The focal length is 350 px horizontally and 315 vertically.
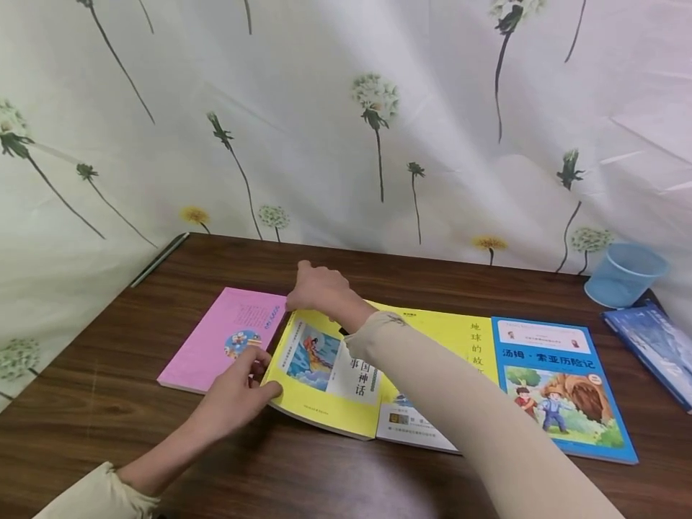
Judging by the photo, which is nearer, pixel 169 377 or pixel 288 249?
pixel 169 377

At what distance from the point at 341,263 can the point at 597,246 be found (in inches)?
19.12

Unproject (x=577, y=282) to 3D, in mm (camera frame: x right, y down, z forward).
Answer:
(456, 51, 667)

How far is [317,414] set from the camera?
1.449ft

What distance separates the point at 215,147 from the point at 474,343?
57.5cm

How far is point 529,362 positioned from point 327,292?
13.43 inches

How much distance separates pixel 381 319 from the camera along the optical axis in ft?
1.210

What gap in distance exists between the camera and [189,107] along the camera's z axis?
1.860ft

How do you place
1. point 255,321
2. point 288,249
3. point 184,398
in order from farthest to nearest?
point 288,249
point 255,321
point 184,398

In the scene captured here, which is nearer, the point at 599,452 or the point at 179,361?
the point at 599,452

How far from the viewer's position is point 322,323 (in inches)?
21.56

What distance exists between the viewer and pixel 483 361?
1.718 feet

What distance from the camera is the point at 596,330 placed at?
1.863 ft

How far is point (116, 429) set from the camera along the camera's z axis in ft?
1.569

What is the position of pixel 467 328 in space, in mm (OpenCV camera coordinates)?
(205, 128, 574)

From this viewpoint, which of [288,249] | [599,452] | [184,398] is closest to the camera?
[599,452]

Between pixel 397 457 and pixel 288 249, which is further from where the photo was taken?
pixel 288 249

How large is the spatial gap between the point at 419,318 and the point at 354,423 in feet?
0.737

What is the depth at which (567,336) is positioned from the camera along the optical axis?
553mm

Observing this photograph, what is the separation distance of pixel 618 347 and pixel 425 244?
0.370 meters

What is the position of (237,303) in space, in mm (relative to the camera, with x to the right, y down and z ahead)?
(-192, 86, 619)

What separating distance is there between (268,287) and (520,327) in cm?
45.1

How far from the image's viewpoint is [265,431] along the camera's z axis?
45.9cm
